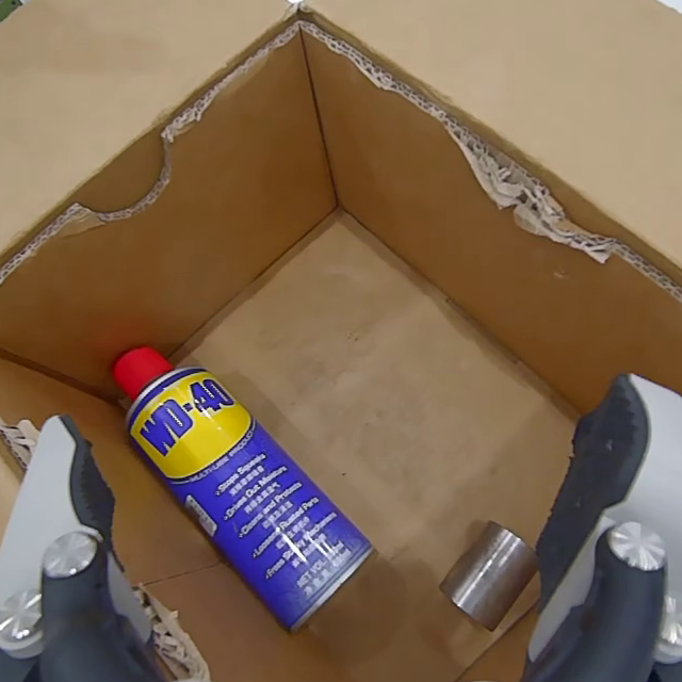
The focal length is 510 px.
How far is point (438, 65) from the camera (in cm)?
22.0
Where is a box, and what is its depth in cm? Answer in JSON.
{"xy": [456, 191], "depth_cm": 24.7}
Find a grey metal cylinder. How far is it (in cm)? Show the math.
Pixel: (485, 582)
Opposite edges: (464, 611), (517, 537)
Span in the image = √((517 - 464)² + (611 - 537)²) = 91 px
Actual span ≈ 5.0 cm
Distance = focal length × actual span / span in the image = 510 × 5.0 / 91 = 28.0 cm
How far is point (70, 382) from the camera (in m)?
0.305
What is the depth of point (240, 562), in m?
0.273
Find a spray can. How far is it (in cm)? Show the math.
Pixel: (253, 500)
Opposite edges: (189, 510), (270, 436)
Span in the image = √((270 - 189)² + (510 - 436)²) = 110 px
Actual span ≈ 5.9 cm
Distance = focal length × actual span / span in the image = 510 × 5.9 / 110 = 27.4 cm
